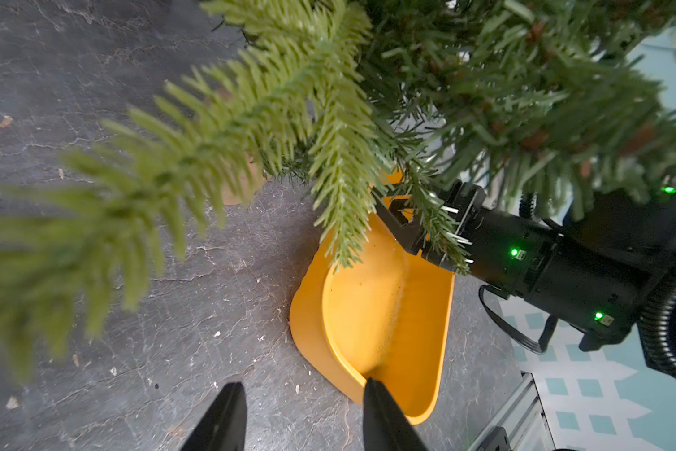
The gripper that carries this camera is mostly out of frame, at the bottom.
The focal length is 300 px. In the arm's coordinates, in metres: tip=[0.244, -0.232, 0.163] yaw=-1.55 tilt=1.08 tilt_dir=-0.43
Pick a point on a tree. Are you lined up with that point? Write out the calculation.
Tree: pixel (351, 65)
Where the gripper would land if it went straight down: (158, 420)
Error right in the picture: about -0.011 m, after correcting for the viewing angle (in raw pixels, the point is right of the landing spot)
Error up in the picture: about 0.105 m
Picture right, in the arm's axes = (cos(yaw), sin(yaw)) = (cos(-1.55), sin(-1.55)) = (0.021, -1.000)
Picture up, in the arm's axes = (-sin(yaw), cos(yaw)) = (1.000, 0.021)
Move = error right * picture right + error up * picture up = -0.011 * (0.021, -1.000) + 0.105 * (1.000, 0.021) = (0.105, 0.013) m
Goal = tip + move = (0.244, -0.232) + (0.105, 0.013) = (0.349, -0.219) m
Length of the move = sqrt(0.105^2 + 0.013^2) = 0.106 m
Lined up (within 0.02 m)? 0.106 >= 0.02, so no
